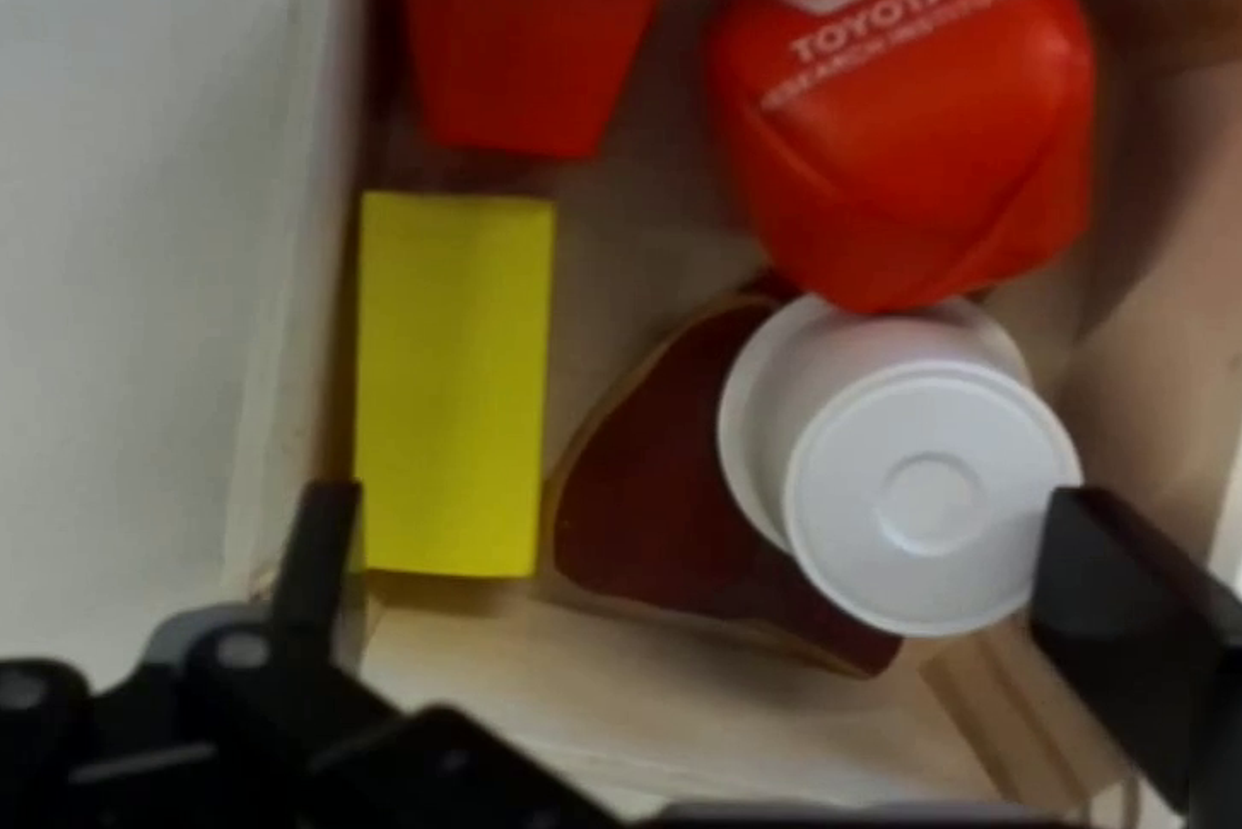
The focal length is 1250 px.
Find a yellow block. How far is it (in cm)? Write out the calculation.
Position in the image: (455, 250)
Endpoints: (442, 573), (458, 198)
Span in the image = sqrt((458 - 442)^2 + (573 - 198)^2) = 375 px
Real span: about 5.8 cm
Depth = focal length * real span / span in the image = 1250 * 5.8 / 375 = 19.3 cm
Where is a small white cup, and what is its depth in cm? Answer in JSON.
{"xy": [896, 452], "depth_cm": 16.0}
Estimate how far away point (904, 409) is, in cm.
15.8
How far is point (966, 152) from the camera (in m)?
0.16
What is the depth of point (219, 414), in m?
0.24
